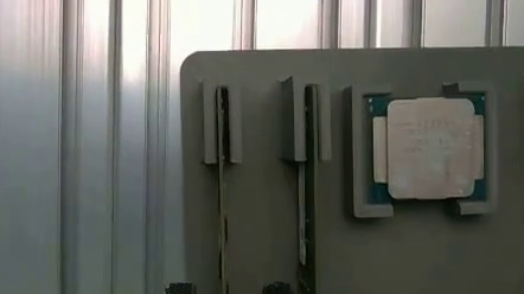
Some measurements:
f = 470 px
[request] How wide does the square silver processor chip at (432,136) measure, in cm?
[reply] 3.9 cm, roughly.
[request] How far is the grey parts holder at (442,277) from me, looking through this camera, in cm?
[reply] The grey parts holder at (442,277) sits about 21.2 cm away.
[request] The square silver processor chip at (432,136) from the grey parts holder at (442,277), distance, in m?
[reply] The distance is about 0.067 m.
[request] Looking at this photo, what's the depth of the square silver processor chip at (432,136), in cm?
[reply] 19.6 cm.
